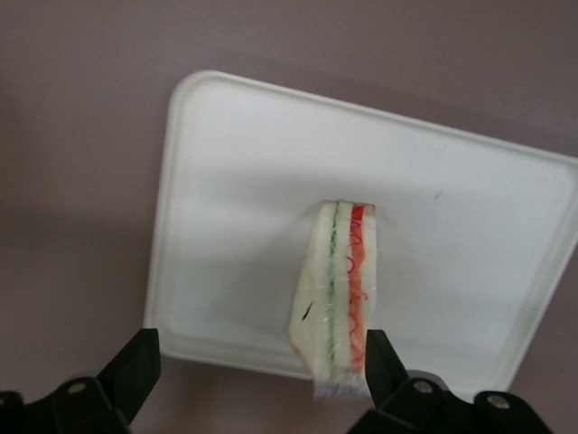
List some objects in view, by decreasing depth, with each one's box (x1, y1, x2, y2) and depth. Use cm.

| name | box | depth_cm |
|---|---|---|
| white tray | [144, 71, 578, 400] | 32.9 |
| wrapped sandwich | [289, 201, 377, 398] | 27.1 |

